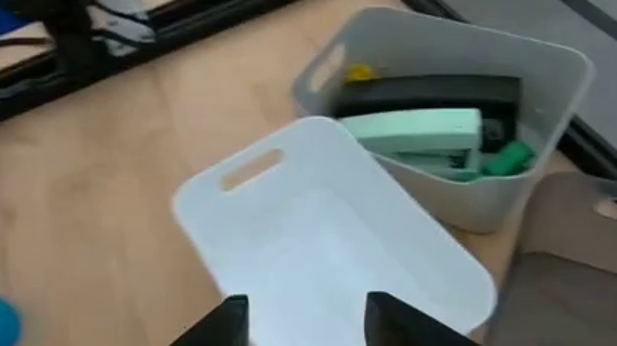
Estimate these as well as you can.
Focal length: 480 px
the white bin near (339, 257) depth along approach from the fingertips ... 257 mm
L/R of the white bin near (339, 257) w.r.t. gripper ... right
